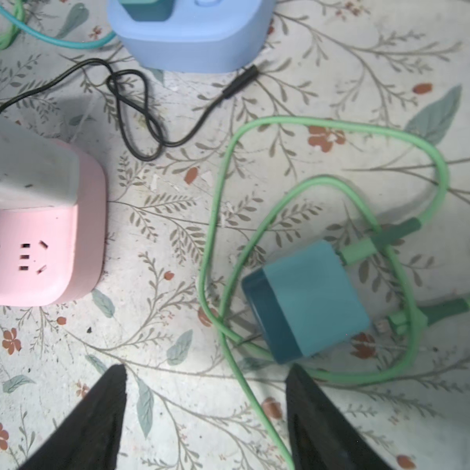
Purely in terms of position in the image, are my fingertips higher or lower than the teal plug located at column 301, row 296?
lower

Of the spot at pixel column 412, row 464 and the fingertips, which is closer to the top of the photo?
the fingertips

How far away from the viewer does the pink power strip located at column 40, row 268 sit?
156 mm

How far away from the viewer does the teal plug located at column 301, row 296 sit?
117 mm

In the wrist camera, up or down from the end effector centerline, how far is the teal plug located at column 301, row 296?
up: 10 mm

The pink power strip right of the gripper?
no

